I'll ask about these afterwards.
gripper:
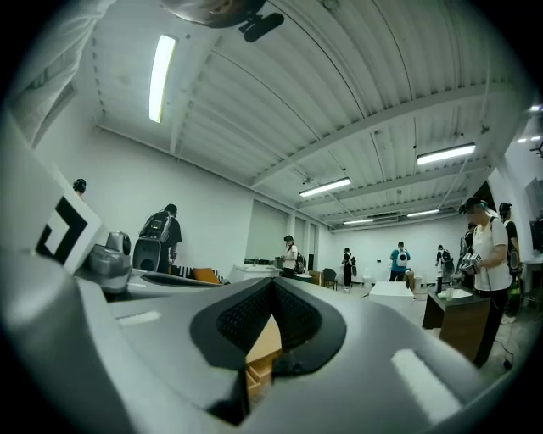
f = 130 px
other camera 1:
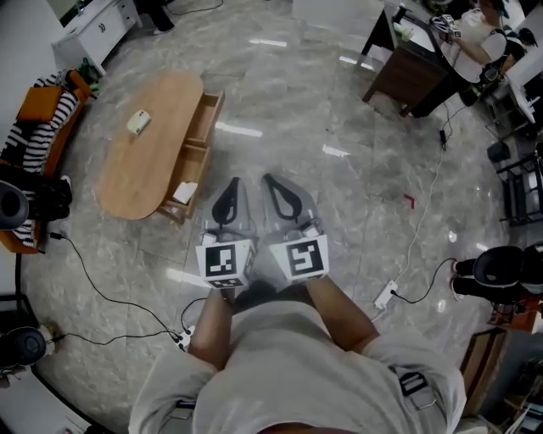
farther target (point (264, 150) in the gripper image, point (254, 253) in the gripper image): point (254, 253) in the gripper image
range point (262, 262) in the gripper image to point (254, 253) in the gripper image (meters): 0.38
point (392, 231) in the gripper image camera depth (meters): 3.80
